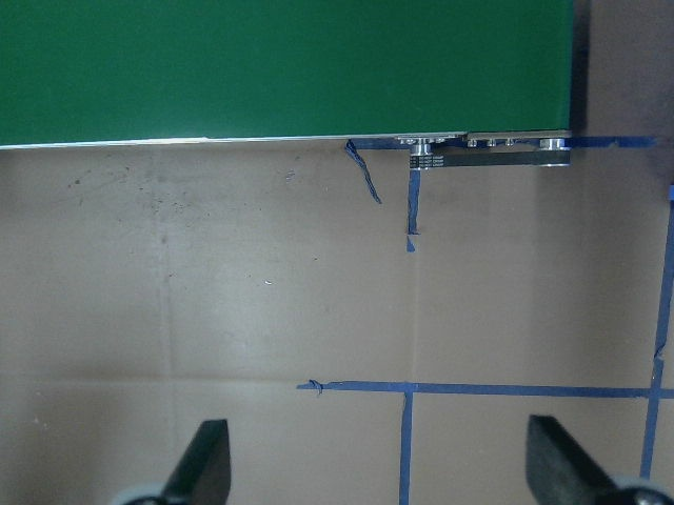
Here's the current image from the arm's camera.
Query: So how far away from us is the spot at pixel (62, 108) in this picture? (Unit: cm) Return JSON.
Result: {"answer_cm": 40.2}
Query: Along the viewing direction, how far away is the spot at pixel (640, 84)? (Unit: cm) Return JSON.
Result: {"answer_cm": 43.3}
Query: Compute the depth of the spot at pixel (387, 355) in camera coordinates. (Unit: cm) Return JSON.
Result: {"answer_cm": 49.0}
